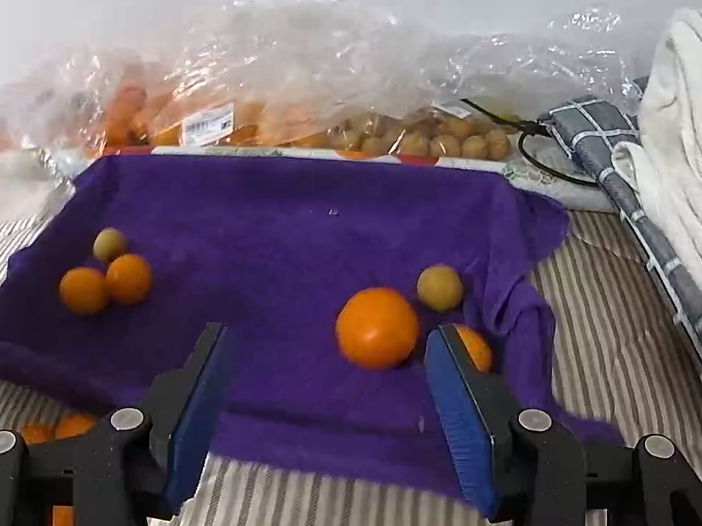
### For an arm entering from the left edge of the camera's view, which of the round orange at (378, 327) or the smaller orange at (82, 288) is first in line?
the smaller orange

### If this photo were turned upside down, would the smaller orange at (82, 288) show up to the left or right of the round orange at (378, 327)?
right

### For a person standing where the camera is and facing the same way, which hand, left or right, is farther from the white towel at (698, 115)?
left

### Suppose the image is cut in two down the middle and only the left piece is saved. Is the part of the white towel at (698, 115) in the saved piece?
no

